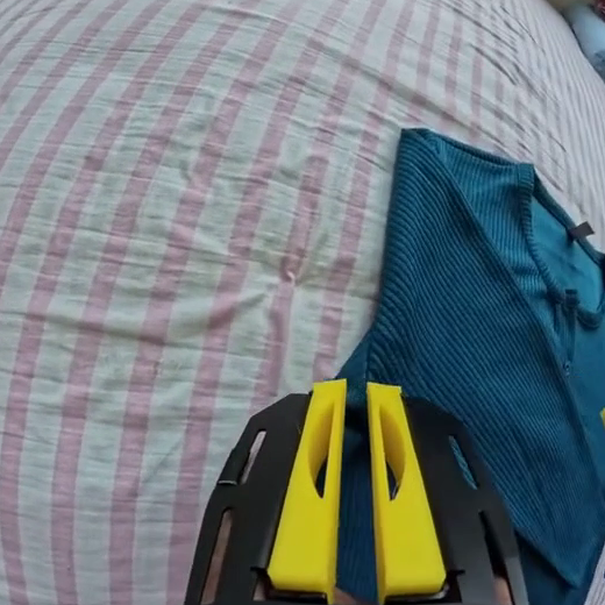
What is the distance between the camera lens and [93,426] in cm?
16.5

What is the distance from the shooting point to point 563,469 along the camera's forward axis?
10.43 inches

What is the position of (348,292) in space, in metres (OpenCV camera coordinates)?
(0.033, -0.008, 0.241)

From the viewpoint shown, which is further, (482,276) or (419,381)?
(482,276)

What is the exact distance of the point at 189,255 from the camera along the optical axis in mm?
207

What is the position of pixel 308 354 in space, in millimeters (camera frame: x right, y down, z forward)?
(4, 35, 221)

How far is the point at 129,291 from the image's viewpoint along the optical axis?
0.190m

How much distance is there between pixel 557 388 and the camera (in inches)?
10.99

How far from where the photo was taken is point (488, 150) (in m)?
0.328

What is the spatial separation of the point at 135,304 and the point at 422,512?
0.189 metres

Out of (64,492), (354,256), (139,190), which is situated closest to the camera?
(64,492)

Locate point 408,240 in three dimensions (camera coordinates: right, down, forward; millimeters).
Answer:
(79, -50, 245)

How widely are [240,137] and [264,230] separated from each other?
7.7 cm

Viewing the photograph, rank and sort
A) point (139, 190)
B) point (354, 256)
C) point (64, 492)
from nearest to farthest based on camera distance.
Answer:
point (64, 492) → point (139, 190) → point (354, 256)

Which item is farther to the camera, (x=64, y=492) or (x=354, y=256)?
(x=354, y=256)

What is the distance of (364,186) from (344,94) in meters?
0.099

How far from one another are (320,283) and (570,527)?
1.470ft

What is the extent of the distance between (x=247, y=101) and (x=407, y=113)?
15.8cm

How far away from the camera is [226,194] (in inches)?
8.80

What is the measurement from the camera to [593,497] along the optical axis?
0.940 ft

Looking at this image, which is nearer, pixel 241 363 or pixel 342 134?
pixel 241 363

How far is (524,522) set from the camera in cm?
22.5

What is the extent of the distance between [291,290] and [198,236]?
71 mm
